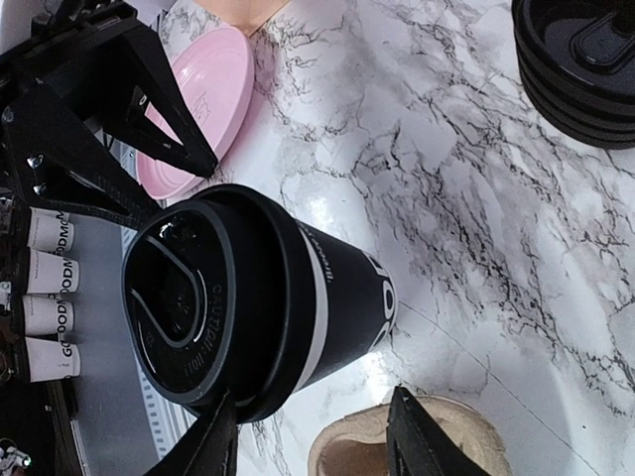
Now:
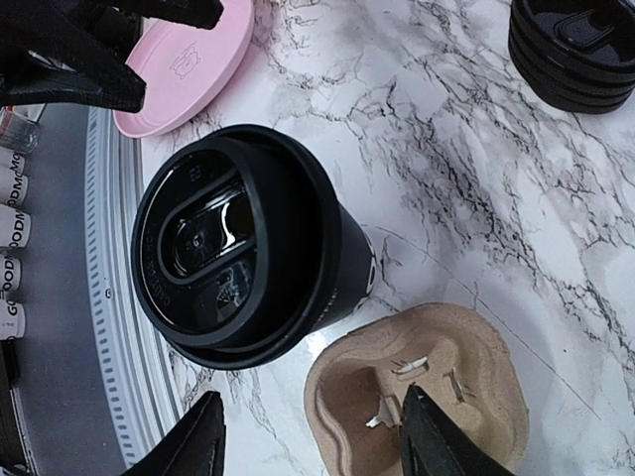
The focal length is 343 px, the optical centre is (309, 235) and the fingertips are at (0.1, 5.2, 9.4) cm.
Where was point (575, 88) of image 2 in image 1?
[599, 125]
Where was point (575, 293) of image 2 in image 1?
[600, 364]
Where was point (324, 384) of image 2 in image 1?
[326, 459]
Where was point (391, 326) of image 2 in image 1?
[382, 416]
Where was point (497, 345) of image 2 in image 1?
[491, 443]
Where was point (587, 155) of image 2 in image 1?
[620, 197]
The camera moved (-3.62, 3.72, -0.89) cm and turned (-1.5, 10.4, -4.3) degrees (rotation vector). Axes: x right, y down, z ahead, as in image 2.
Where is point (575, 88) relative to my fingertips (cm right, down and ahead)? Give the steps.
Same point in image 1: (599, 125)
Lens distortion: too large to triangulate
Estimated depth ≈ 13.1 cm
Right of the camera ≈ 14.1 cm
Down from the camera ≈ -7.8 cm
From the fingertips = (right, down, depth) − fingertips = (14.1, -7.8, 13.1) − (0.1, 5.2, 9.4) = (14.0, -13.0, 3.7) cm
Would the fingertips close on that exact spot? no
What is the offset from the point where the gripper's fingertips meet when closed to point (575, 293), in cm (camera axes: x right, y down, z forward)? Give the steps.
Same point in image 1: (600, 364)
Lens distortion: too large to triangulate
Estimated depth ≈ 15.0 cm
Right of the camera ≈ 14.9 cm
Down from the camera ≈ 3.2 cm
From the fingertips = (right, down, depth) − fingertips = (14.9, 3.2, 15.0) − (0.1, 5.2, 9.4) = (14.8, -2.0, 5.6) cm
Would the fingertips close on that exact spot? no
